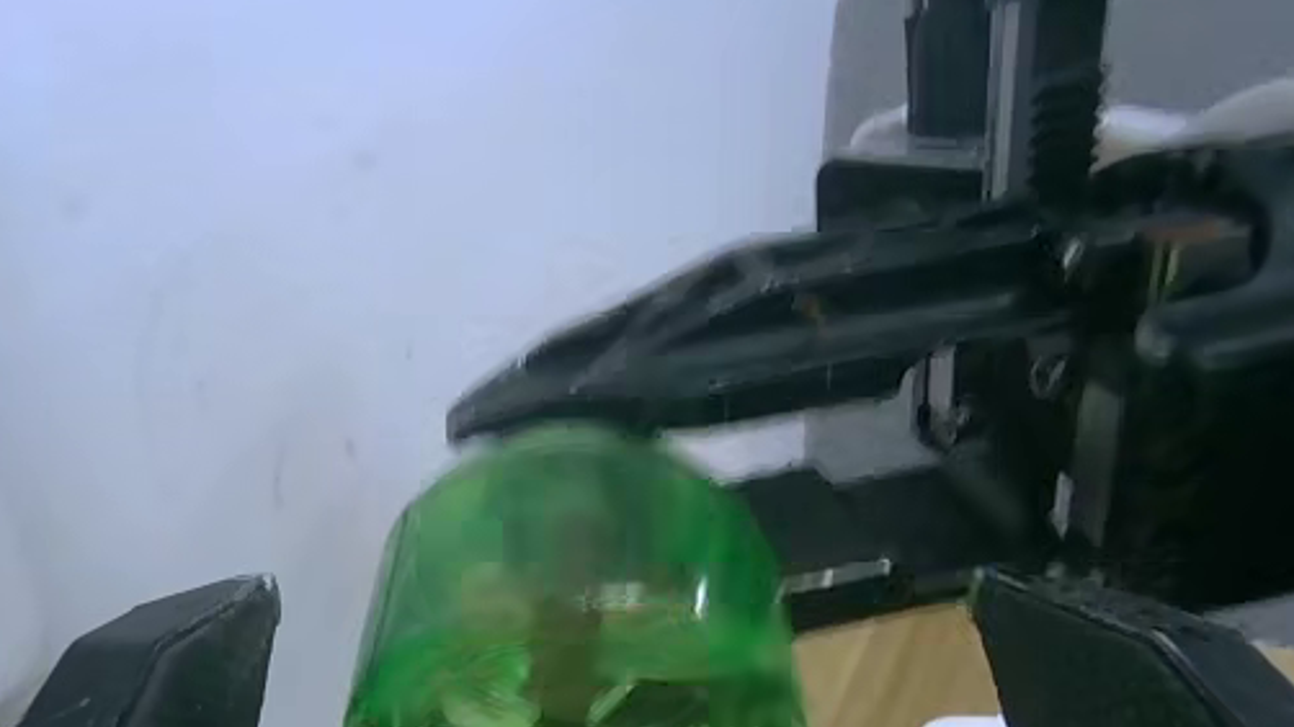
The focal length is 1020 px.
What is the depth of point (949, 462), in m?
0.140
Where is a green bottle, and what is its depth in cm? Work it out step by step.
Position in the image: (576, 715)
Edges: (372, 612), (804, 715)
Size in pixels = √((804 - 372)² + (715 - 612)²) = 444 px
Actual size ≈ 4.9 cm
Depth = focal length · actual size / size in pixels = 1020 · 4.9 / 444 = 11.3 cm
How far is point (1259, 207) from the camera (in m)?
0.110
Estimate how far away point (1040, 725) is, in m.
0.088
